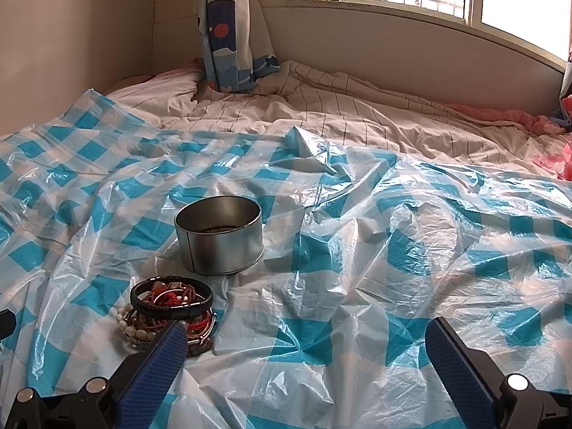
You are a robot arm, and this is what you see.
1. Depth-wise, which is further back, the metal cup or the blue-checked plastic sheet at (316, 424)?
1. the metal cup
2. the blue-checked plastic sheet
1
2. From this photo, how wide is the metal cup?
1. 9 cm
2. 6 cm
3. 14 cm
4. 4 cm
1
